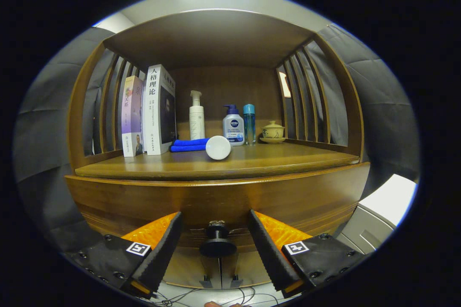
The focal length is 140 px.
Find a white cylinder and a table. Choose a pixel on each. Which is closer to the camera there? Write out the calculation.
White cylinder: at (218, 147), depth ≈ 20.3 cm
Table: at (265, 164), depth ≈ 16.7 cm
Comparison: 16.7 < 20.3
Closer to the camera: table
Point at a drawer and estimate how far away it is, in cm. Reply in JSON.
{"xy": [214, 204], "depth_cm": 13.9}
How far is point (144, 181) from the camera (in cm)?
14.5
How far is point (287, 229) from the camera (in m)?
0.09
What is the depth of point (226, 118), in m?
0.39
